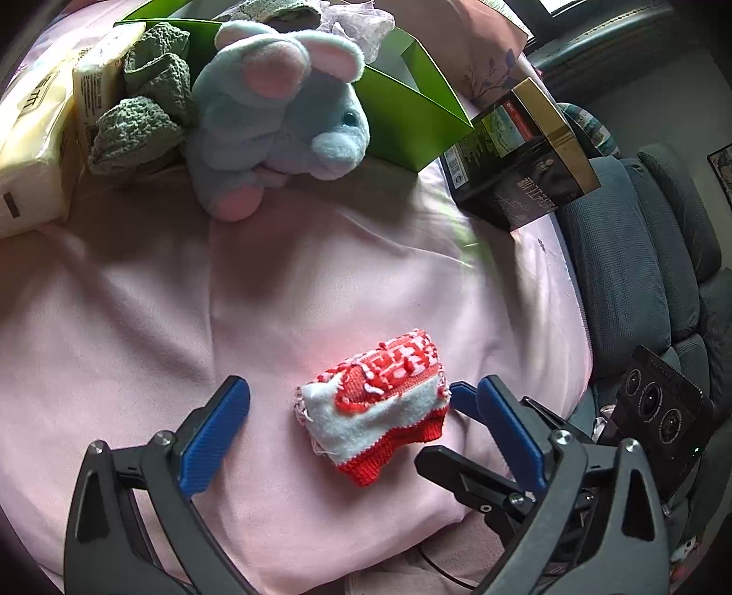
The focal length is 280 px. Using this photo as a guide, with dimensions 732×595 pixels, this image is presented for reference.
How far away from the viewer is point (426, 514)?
0.450ft

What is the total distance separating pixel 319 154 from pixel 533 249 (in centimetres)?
38.3

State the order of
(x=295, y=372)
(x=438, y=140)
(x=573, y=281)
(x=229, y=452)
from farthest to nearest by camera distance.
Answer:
(x=573, y=281), (x=438, y=140), (x=295, y=372), (x=229, y=452)

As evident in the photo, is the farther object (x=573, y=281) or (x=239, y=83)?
(x=573, y=281)

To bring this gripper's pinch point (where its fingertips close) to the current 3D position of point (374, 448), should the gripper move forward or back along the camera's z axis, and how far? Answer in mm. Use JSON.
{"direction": "back", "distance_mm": 24}

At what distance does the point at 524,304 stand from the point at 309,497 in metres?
0.289

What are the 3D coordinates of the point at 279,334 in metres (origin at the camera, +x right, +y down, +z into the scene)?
(-0.042, 0.017, 0.128)

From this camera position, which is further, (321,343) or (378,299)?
(378,299)

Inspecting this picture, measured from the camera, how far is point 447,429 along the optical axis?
16.7 cm

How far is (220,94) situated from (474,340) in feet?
0.742

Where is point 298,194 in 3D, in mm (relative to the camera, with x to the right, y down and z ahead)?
(-42, -64, 159)

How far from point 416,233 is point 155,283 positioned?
17.8 cm

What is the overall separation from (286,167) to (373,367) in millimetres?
110

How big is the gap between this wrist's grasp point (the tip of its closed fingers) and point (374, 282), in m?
0.061

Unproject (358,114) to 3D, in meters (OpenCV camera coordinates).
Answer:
(-0.005, -0.097, 0.124)

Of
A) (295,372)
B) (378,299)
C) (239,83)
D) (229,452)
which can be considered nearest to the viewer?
(239,83)

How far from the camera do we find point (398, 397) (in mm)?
112

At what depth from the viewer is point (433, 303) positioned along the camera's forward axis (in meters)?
0.196

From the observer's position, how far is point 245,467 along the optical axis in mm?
98

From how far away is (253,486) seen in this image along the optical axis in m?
0.096

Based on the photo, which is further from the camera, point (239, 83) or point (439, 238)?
point (439, 238)

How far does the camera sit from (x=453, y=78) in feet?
1.481

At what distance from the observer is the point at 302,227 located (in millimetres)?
154

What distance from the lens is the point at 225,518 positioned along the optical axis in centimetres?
8.3

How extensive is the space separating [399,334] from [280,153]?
123mm

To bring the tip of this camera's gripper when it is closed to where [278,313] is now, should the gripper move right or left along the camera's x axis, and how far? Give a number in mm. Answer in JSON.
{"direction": "left", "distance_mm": 43}

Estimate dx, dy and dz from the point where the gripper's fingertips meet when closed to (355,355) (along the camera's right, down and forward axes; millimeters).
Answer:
(-6, -5, 17)
